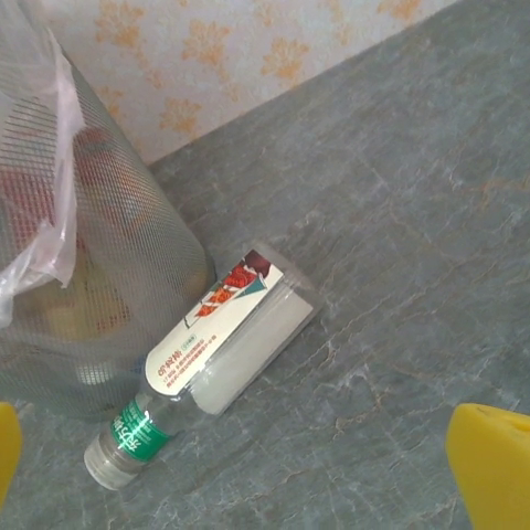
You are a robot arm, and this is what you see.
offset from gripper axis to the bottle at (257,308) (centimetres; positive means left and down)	[-1.7, 8.2]
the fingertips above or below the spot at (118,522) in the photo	above
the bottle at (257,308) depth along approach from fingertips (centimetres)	17.7
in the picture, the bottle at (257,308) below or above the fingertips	above
